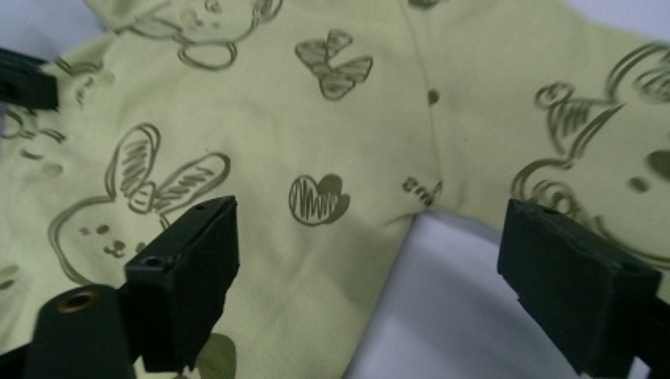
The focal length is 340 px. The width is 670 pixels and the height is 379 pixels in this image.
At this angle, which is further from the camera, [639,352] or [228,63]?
[228,63]

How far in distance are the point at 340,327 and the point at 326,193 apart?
5.2 centimetres

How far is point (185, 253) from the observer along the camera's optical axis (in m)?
0.068

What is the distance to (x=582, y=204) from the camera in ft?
0.381

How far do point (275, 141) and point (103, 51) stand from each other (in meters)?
0.132

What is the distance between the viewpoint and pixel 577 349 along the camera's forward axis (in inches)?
2.75

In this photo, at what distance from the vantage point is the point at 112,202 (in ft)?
0.564

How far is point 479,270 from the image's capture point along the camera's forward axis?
12.0 cm

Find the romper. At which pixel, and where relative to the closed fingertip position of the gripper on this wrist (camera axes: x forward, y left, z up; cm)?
(261,119), offset (5.6, 4.5, 4.1)

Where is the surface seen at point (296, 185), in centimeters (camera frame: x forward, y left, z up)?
(14.9, 1.6, 0.2)

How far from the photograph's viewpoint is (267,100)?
0.173 meters

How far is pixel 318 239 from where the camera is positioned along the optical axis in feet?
0.445

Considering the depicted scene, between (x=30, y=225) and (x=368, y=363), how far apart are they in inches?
6.91

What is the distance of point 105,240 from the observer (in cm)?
16.2

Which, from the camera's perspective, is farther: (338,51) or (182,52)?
(182,52)

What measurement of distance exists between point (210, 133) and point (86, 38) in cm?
16.5

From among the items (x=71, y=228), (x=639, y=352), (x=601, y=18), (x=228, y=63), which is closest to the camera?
(x=639, y=352)

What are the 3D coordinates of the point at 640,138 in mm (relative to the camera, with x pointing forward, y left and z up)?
(119, -107, 18)
